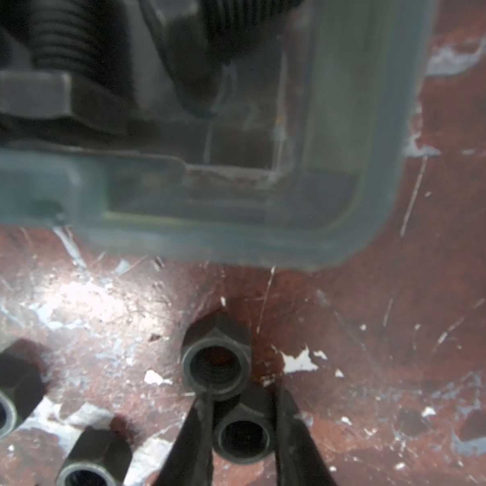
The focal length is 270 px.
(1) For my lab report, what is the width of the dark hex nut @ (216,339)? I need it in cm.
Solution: approximately 2.1 centimetres
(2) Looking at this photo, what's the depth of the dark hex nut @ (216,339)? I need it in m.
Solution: approximately 0.081 metres
